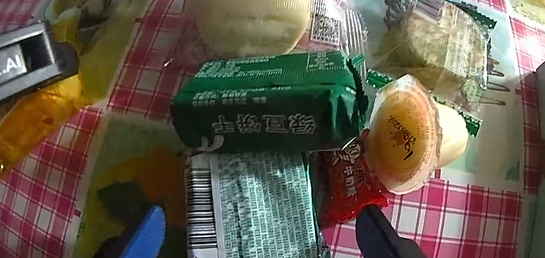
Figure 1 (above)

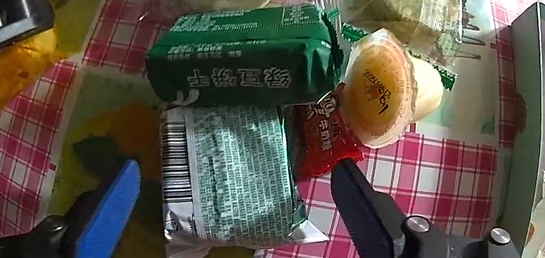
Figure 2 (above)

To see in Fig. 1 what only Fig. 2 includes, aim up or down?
Down

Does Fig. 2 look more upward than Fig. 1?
No

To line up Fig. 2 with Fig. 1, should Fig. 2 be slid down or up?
Down

